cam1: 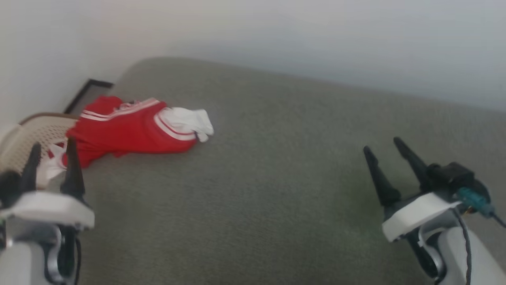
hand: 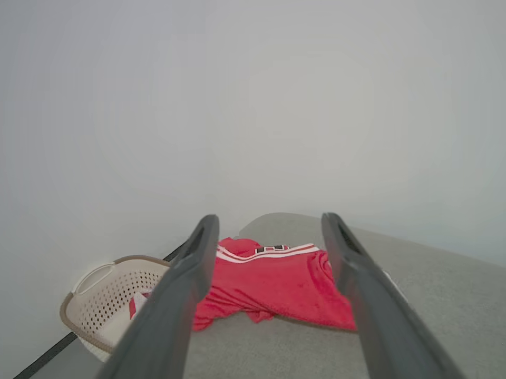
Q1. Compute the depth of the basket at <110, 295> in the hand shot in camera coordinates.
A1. 680 mm

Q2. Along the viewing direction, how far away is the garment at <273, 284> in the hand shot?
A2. 307 mm

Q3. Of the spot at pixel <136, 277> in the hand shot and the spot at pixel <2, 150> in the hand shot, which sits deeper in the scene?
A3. the spot at pixel <136, 277> in the hand shot

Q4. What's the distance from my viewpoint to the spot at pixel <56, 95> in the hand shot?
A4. 525 mm

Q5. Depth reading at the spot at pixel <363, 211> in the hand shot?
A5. 607 mm

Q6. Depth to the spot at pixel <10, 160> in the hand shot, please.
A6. 483 mm

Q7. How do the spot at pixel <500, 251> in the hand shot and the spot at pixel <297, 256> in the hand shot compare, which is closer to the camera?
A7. the spot at pixel <297, 256> in the hand shot

